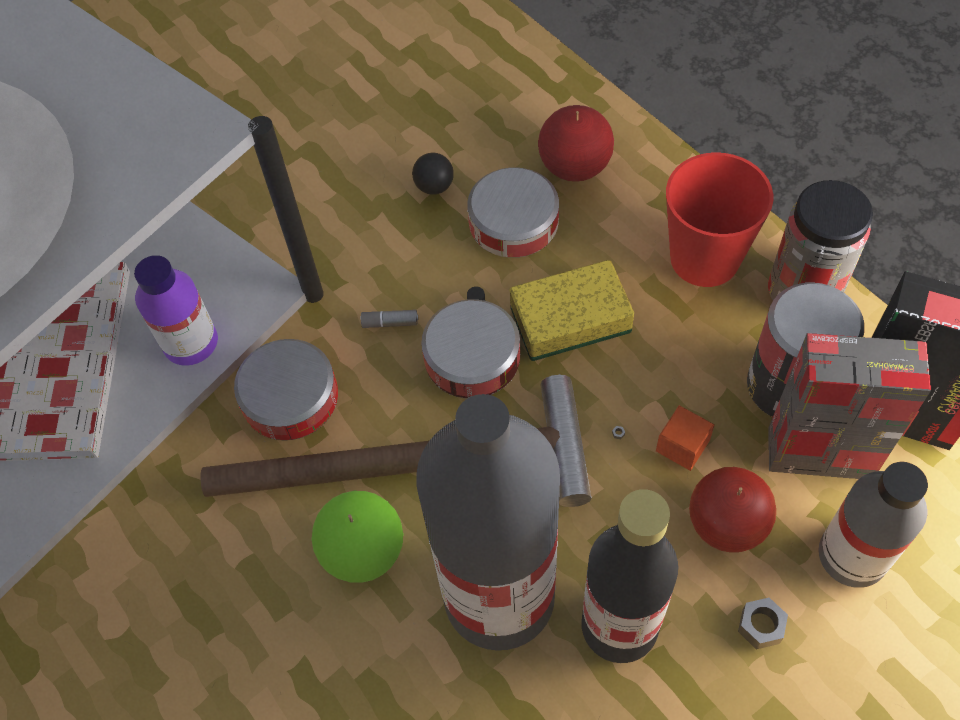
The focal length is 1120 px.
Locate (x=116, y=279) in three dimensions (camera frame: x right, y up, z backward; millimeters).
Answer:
(-331, 73, -1021)

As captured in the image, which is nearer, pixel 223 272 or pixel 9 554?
pixel 9 554

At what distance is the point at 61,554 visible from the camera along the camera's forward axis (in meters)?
0.921

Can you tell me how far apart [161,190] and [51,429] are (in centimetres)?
26.3

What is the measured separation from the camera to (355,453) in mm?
927

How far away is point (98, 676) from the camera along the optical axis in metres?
0.870

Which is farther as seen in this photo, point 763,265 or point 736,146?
point 736,146

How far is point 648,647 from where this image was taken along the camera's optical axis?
2.764 ft

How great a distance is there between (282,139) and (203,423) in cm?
32.1

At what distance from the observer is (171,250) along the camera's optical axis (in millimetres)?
1054

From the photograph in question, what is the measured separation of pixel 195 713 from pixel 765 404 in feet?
1.702

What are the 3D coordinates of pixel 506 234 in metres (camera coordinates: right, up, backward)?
(0.024, 0.114, -1.018)

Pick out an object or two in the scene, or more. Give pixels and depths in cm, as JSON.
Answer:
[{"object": "bottle", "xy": [492, 522], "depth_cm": 65.5}, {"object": "ball", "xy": [432, 173], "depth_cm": 105.6}]

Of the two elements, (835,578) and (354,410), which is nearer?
(835,578)

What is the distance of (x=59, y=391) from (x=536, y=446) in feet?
1.627

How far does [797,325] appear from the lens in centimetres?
87.0

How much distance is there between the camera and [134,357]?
3.273 ft

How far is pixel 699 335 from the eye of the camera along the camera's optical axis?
3.271ft
